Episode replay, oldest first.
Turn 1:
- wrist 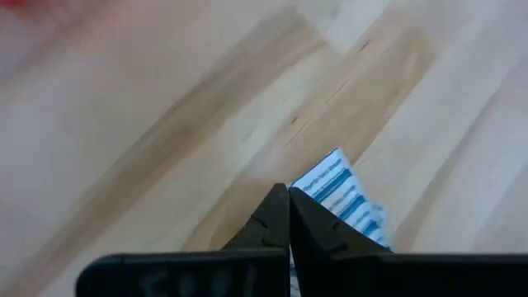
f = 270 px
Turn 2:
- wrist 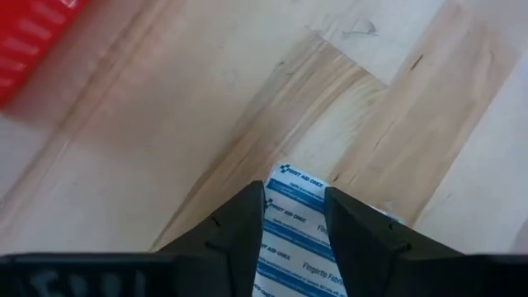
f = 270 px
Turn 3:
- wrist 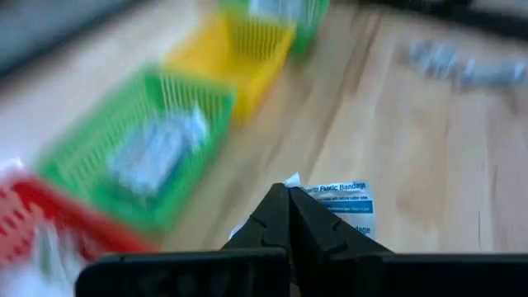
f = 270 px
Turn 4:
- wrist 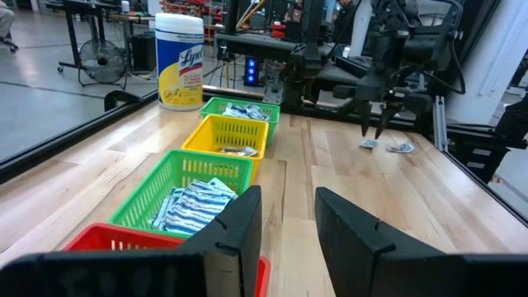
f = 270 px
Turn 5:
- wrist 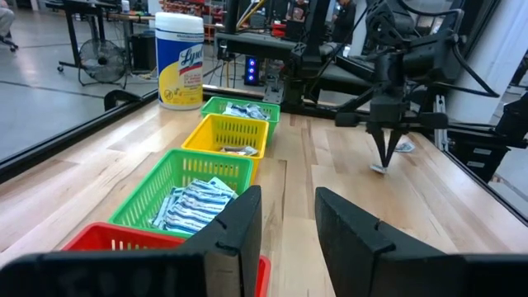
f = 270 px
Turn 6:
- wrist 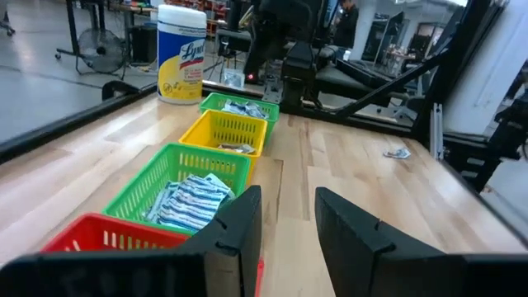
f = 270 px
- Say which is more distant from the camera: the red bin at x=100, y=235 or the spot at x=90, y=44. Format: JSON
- {"answer": "spot at x=90, y=44"}
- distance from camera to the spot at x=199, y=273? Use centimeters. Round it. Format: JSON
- {"answer_cm": 4}
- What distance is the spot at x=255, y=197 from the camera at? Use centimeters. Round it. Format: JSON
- {"answer_cm": 9}
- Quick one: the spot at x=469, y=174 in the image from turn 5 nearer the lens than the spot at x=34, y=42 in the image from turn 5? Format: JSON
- {"answer": true}
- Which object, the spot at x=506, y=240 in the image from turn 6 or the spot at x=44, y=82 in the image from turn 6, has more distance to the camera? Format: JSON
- {"answer": "spot at x=44, y=82 in the image from turn 6"}
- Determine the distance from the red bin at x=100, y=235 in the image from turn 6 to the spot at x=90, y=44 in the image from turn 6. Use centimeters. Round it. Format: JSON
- {"answer_cm": 358}
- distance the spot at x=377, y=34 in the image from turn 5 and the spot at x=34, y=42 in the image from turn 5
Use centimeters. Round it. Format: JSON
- {"answer_cm": 492}
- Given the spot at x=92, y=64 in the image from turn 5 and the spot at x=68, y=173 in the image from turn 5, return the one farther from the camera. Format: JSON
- {"answer": "spot at x=92, y=64 in the image from turn 5"}
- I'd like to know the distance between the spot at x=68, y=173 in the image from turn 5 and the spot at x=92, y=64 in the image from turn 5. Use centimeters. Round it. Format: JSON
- {"answer_cm": 334}
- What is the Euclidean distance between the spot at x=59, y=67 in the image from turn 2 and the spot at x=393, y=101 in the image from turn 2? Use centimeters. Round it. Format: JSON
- {"answer_cm": 10}
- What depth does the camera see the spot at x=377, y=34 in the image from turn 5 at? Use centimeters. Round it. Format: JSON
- {"answer_cm": 46}
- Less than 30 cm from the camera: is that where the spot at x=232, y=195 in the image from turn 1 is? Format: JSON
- {"answer": true}
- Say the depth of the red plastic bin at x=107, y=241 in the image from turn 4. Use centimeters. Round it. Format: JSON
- {"answer_cm": 23}
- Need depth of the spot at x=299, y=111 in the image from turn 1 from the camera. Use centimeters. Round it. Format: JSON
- {"answer_cm": 14}
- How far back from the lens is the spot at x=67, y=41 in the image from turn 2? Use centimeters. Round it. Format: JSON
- {"answer_cm": 8}
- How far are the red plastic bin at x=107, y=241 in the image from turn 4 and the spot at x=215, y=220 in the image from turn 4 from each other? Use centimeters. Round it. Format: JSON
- {"answer_cm": 21}
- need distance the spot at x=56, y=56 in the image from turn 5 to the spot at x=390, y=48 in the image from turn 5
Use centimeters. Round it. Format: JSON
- {"answer_cm": 446}
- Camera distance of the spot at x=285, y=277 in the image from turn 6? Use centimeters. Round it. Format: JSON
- {"answer_cm": 28}
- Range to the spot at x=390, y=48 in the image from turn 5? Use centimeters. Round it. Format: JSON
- {"answer_cm": 45}
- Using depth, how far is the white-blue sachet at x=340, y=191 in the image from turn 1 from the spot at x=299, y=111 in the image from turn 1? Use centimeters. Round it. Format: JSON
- {"answer_cm": 5}
